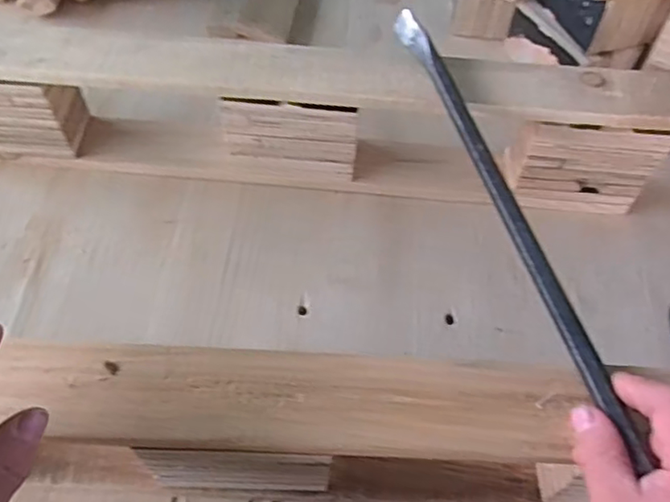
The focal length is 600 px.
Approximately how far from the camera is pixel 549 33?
682mm

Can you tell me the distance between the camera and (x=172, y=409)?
0.349 metres

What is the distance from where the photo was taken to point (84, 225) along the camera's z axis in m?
0.582

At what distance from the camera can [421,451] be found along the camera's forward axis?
0.344 metres

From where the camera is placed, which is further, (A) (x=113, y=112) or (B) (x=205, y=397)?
(A) (x=113, y=112)

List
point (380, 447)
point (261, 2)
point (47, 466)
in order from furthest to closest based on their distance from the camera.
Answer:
point (261, 2) > point (47, 466) > point (380, 447)

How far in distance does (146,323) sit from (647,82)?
1.555ft

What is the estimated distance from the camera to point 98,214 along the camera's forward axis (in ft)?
1.936

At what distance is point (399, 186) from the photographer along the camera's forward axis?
621 mm

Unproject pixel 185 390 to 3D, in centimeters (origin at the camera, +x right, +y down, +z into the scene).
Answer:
(-8.9, 8.3, 35.7)

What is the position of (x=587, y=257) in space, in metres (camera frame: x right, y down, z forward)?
(0.241, 0.006, 0.573)

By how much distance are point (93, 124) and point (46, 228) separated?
0.414 feet

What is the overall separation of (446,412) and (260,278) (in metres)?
0.246

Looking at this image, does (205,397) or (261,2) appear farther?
(261,2)

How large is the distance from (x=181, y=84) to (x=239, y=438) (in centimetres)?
30.8

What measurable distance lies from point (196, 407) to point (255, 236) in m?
0.246

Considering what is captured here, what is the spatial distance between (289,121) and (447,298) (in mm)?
211

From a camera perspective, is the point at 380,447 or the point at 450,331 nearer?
the point at 380,447

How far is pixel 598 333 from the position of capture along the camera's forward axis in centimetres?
52.6

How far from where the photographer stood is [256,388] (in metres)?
0.358

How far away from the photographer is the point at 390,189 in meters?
0.617

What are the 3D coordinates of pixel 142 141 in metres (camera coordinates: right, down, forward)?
(-0.202, -0.114, 0.640)

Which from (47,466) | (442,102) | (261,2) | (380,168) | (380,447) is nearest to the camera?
(380,447)
